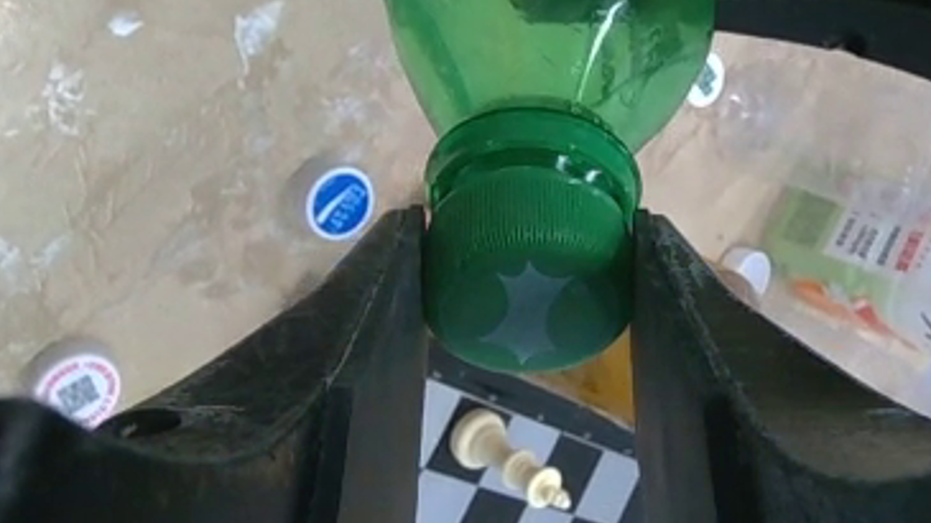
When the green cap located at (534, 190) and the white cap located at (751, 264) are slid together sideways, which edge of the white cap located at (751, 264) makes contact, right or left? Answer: Left.
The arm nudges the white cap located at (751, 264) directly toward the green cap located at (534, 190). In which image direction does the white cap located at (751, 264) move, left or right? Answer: Left.
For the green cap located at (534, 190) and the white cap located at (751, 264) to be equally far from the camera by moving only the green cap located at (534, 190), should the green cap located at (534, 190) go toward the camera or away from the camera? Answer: Away from the camera.
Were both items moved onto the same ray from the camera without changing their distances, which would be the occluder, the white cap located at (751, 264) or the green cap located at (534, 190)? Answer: The green cap.
